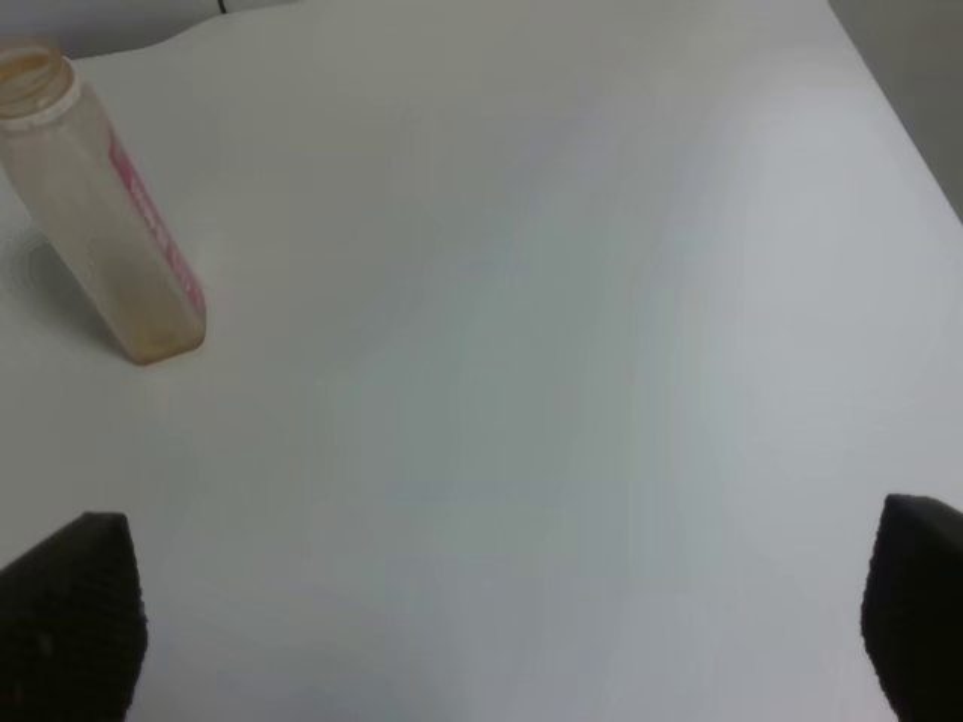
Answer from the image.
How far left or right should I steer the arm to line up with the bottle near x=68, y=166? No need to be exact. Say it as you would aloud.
One hundred forty-eight millimetres left.
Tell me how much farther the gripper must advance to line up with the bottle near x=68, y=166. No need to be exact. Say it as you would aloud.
Two hundred forty-seven millimetres.
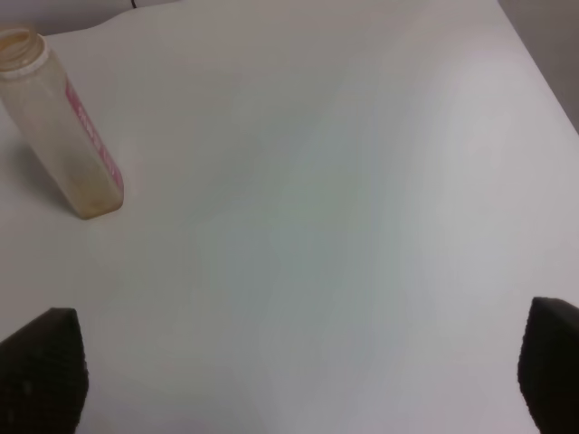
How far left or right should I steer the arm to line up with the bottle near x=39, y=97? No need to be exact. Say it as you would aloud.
One hundred forty-eight millimetres left.
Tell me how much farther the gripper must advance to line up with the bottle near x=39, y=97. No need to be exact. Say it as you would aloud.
Two hundred forty-six millimetres.
